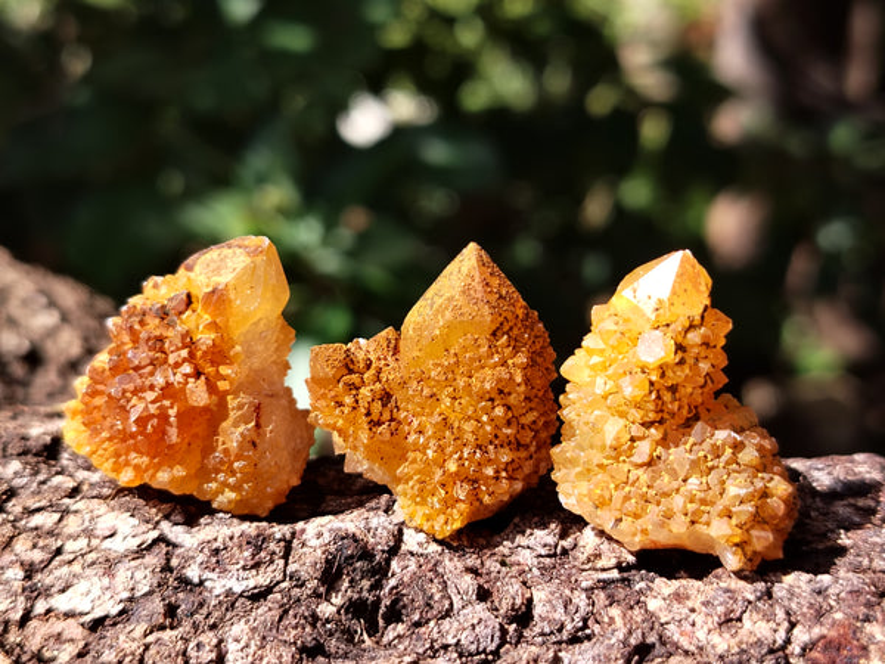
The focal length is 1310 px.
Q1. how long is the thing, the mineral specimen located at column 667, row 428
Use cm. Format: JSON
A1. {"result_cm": 4.0}

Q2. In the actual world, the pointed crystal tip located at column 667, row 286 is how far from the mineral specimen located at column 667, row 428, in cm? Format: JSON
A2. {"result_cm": 1.9}

